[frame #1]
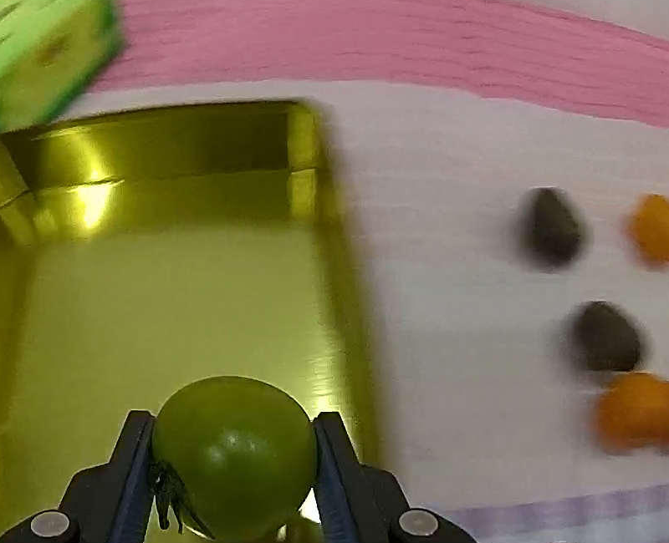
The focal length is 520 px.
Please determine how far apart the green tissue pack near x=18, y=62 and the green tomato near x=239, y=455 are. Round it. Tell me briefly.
It's about 26 cm.
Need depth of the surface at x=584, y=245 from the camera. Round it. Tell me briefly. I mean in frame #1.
It's roughly 27 cm from the lens.
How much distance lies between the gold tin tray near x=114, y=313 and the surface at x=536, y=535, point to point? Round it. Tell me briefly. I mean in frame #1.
Around 21 cm.
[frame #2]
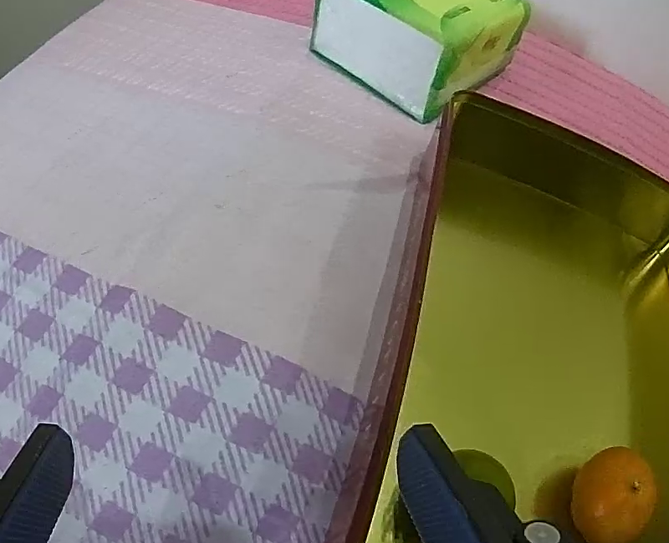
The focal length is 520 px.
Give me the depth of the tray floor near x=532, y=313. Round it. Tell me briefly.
Roughly 24 cm.
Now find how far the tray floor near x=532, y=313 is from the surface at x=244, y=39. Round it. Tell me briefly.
Best guess: 25 cm.
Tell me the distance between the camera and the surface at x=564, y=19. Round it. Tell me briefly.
Maybe 41 cm.
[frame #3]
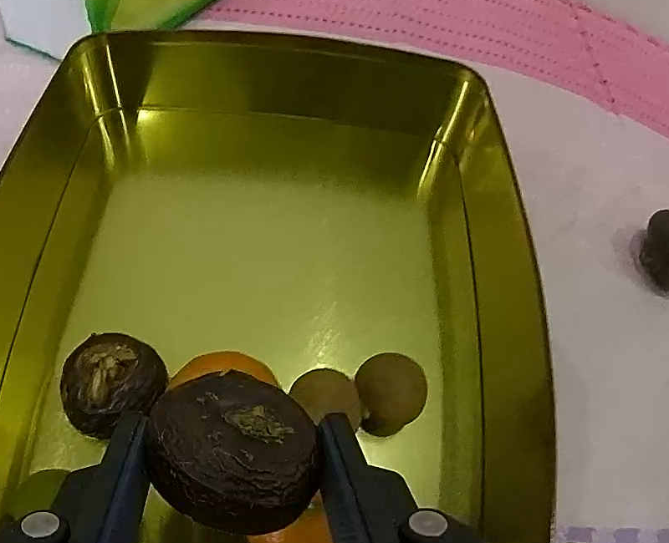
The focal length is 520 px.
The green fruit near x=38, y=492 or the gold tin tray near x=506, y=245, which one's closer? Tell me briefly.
The green fruit.
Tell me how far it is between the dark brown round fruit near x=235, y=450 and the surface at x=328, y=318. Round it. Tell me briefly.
My estimate is 9 cm.
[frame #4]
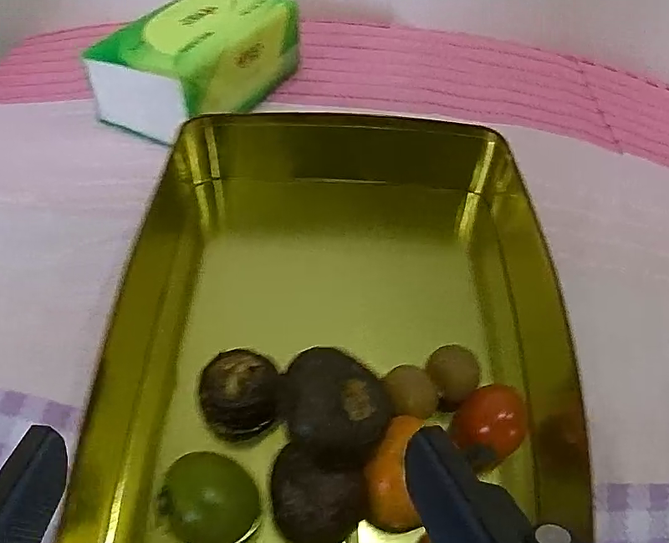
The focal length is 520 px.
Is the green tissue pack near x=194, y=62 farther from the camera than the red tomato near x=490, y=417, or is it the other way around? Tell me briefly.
The green tissue pack is more distant.
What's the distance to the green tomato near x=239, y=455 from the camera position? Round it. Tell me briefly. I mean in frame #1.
Estimated at 10 cm.
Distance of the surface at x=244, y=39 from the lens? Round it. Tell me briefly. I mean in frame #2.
It's roughly 33 cm from the lens.
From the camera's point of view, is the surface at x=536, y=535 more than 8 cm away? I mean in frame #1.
Yes
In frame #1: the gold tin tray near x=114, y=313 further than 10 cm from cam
Yes
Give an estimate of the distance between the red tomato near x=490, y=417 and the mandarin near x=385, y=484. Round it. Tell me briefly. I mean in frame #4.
It's about 5 cm.
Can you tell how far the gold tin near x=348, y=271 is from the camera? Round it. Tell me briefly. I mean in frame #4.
It's 26 cm away.
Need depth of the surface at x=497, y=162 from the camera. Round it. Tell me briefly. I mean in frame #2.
That's 28 cm.
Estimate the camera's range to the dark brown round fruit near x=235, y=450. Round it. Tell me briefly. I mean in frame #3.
10 cm.
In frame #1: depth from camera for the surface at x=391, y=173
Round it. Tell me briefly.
Looks like 28 cm.
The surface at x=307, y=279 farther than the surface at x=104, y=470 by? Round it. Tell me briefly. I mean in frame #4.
Estimated 9 cm.
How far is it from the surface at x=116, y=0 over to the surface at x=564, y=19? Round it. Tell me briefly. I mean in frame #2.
They're about 39 cm apart.
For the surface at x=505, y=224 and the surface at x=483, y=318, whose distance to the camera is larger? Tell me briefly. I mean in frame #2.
the surface at x=505, y=224
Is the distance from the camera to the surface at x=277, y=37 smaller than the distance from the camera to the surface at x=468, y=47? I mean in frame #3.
Yes
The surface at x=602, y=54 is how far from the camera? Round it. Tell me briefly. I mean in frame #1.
The camera is 38 cm from the surface at x=602, y=54.
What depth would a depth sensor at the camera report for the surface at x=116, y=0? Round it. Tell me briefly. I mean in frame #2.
Roughly 34 cm from the viewpoint.
